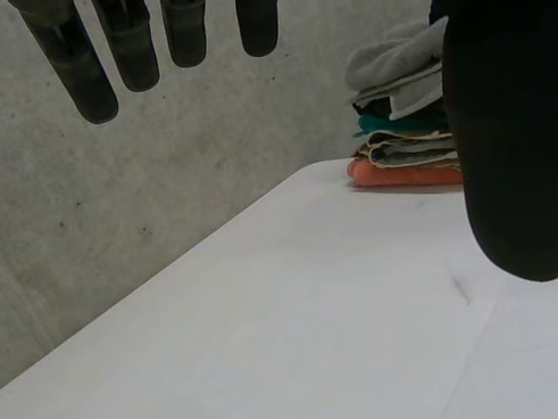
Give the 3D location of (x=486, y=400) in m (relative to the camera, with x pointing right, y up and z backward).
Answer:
(0.146, -0.134, -0.315)

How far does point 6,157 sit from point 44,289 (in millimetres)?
194

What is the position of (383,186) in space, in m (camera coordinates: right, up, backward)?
(0.171, 0.038, -0.736)

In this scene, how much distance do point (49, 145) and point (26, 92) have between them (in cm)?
7.8

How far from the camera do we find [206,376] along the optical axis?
44.9 cm

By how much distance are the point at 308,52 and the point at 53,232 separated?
27.94 inches

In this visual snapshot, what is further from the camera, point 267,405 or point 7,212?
point 7,212

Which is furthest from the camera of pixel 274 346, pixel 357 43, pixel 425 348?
pixel 357 43

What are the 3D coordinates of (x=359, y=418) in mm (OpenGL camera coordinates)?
(61, -157, -337)

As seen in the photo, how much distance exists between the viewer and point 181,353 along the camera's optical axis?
50.2cm

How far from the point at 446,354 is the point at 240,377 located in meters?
0.19

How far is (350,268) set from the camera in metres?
0.54

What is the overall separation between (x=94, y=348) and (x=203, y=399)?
250 mm

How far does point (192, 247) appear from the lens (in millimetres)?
819

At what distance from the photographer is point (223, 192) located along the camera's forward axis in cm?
87.4

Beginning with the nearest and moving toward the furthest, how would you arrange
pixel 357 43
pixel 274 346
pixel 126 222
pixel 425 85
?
pixel 274 346 < pixel 425 85 < pixel 126 222 < pixel 357 43

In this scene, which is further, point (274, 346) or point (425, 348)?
point (274, 346)

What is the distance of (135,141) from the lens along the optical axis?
743 millimetres

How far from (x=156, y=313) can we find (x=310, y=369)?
0.30 meters

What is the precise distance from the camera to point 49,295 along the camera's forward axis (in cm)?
64.0

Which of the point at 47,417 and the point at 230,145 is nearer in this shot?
the point at 47,417

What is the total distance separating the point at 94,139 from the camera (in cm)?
69.1

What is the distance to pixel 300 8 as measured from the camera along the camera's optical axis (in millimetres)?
1047
